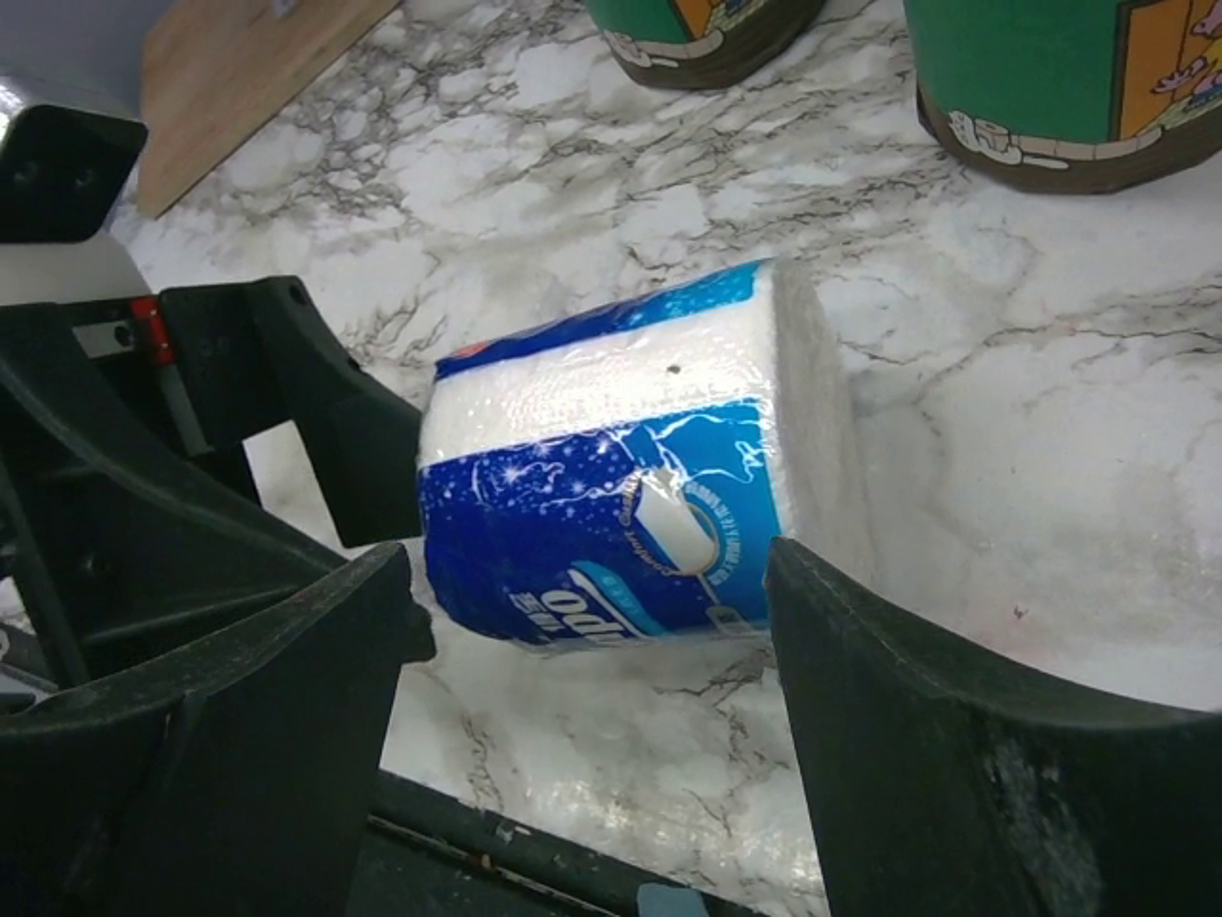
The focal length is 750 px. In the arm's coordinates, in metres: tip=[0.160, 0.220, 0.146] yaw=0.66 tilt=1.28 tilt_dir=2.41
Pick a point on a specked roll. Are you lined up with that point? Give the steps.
Specked roll: pixel (621, 453)
Where the gripper would land, going straight down: (658, 586)
Gap right in the picture: about -0.001 m
Gap up in the picture: about 0.028 m
Picture right, in the arm's axes = (cos(yaw), sin(yaw)) = (cos(0.66), sin(0.66)) = (0.790, 0.613)
Picture up, in the arm's axes = (-sin(yaw), cos(yaw)) = (-0.613, 0.790)
Move = gap right * picture right + gap up * picture up = -0.001 * (0.790, 0.613) + 0.028 * (-0.613, 0.790) = (-0.018, 0.022) m
Goal = tip + move = (0.160, 0.220) + (-0.018, 0.022) = (0.142, 0.242) m
Distance to move = sqrt((-0.018)^2 + 0.022^2) = 0.028 m
Lined up (within 0.02 m)? 0.028 >= 0.02, so no
